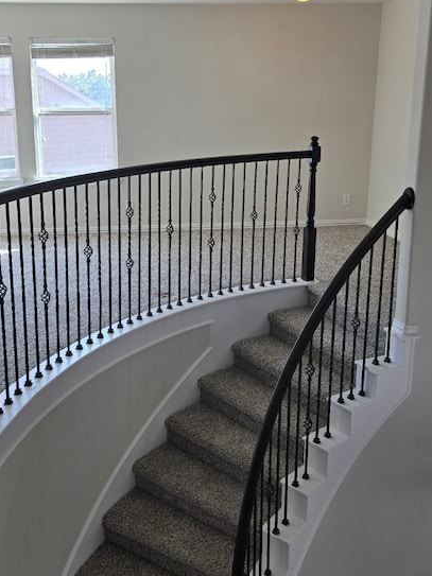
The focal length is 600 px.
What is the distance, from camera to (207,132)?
5878mm

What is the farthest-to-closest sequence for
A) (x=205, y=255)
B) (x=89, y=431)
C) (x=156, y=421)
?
(x=205, y=255) → (x=156, y=421) → (x=89, y=431)

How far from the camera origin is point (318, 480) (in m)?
3.36

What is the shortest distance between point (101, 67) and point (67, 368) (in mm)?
3554

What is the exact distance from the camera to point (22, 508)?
280 centimetres

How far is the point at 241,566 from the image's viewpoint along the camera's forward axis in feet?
8.24

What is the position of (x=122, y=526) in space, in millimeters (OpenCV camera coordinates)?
(-568, 1427, 3707)

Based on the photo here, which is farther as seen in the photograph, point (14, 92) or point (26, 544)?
point (14, 92)

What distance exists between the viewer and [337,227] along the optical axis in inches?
248

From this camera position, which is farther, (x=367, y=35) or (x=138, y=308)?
(x=367, y=35)

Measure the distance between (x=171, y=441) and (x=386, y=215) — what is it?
2112 millimetres

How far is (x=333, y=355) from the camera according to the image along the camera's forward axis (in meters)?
3.87

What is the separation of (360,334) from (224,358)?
3.42 feet

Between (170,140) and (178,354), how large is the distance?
8.51ft

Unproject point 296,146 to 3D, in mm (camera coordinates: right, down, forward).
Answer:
(811, -1431, 6067)

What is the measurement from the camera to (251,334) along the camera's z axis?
4531 mm

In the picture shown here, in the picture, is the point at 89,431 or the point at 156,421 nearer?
the point at 89,431

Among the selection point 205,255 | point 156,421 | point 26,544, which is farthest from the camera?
point 205,255

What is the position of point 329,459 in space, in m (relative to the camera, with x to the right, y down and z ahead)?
(0.60, 0.91, 3.36)

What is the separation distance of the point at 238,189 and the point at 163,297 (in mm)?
2116

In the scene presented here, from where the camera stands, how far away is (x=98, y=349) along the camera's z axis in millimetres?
3397

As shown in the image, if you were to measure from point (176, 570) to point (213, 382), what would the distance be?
3.98 feet

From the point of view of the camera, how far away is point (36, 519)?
2.99 meters
